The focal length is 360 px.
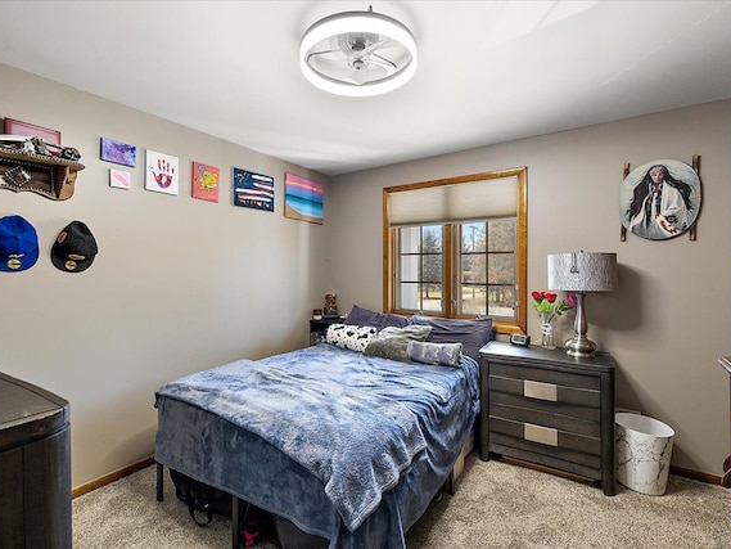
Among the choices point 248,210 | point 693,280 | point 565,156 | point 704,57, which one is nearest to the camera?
point 704,57

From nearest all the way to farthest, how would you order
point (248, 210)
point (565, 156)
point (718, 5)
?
point (718, 5), point (565, 156), point (248, 210)

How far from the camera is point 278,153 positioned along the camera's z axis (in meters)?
3.49

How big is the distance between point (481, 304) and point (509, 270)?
405mm

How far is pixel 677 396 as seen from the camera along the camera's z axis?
2.44 metres

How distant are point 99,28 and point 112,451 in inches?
98.6

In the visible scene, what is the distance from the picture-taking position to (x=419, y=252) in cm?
371

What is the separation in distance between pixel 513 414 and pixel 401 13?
2.53 m

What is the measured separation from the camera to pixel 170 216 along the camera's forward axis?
9.10 feet

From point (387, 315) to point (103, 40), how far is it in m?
2.73

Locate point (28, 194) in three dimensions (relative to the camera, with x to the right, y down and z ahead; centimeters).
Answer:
(-194, -46, 211)

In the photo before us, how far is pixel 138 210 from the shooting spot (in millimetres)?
2586

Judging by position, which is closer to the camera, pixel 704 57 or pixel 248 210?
pixel 704 57

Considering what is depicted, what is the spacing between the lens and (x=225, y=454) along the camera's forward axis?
176 cm

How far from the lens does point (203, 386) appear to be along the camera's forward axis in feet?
6.69

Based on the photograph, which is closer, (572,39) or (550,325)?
(572,39)

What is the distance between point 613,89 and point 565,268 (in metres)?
1.16

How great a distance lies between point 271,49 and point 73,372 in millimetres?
2263

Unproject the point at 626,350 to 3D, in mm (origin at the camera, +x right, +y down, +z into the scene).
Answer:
(1925, 559, 2610)

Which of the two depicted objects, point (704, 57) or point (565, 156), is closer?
point (704, 57)

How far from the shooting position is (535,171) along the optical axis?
2.98 meters

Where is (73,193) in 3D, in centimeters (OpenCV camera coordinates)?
(-182, -50, 227)

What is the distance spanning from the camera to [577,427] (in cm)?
231
